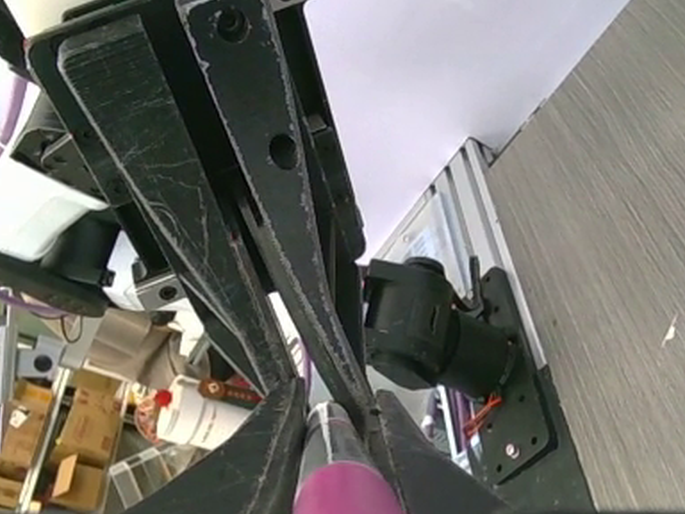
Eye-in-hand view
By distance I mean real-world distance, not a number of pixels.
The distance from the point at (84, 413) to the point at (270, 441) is 3759 millimeters.
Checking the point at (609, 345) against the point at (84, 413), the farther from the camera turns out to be the point at (84, 413).
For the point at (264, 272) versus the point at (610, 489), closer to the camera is the point at (264, 272).
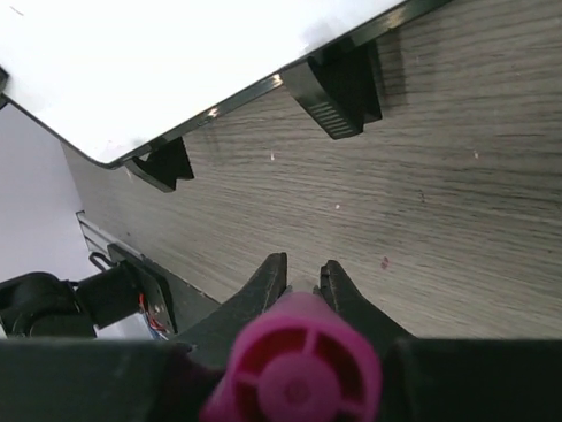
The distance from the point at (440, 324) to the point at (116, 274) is 437 millimeters.
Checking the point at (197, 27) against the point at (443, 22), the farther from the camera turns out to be the point at (197, 27).
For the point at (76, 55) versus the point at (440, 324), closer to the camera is the point at (440, 324).
